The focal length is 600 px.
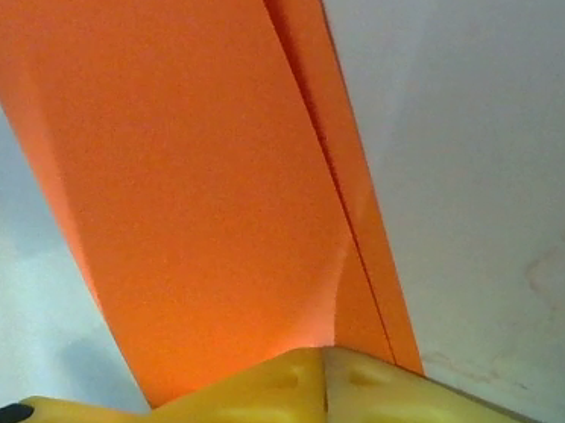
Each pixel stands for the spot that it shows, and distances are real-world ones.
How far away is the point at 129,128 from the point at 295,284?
0.045 m

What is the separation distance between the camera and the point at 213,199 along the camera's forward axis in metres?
0.100

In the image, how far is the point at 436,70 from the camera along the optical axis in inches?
2.33

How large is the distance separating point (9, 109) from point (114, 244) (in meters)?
0.048

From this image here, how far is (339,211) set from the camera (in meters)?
0.078

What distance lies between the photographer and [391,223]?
0.073 metres

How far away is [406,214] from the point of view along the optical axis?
0.231 feet

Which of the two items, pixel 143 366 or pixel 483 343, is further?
pixel 143 366

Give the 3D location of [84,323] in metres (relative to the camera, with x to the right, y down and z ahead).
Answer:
(-0.060, 0.034, 0.187)

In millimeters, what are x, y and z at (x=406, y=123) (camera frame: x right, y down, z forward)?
(14, -10, 65)

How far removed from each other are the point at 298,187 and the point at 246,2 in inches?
1.00

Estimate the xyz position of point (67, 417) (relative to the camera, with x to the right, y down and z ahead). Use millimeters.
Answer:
(-52, 50, 153)

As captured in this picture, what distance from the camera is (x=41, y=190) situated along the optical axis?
0.167 metres

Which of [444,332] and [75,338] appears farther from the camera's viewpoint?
[75,338]

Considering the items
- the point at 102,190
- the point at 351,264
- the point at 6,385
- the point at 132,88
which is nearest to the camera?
the point at 351,264

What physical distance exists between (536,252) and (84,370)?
18.3 cm

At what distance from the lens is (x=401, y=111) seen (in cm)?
6.5

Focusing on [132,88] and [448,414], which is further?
[132,88]

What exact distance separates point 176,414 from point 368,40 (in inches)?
1.91

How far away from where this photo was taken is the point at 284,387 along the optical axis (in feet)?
0.262

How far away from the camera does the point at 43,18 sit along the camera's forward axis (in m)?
0.120

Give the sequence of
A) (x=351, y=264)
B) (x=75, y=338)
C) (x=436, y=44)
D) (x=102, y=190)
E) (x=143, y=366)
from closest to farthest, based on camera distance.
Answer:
(x=436, y=44) → (x=351, y=264) → (x=102, y=190) → (x=143, y=366) → (x=75, y=338)

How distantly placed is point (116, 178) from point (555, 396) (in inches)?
3.64
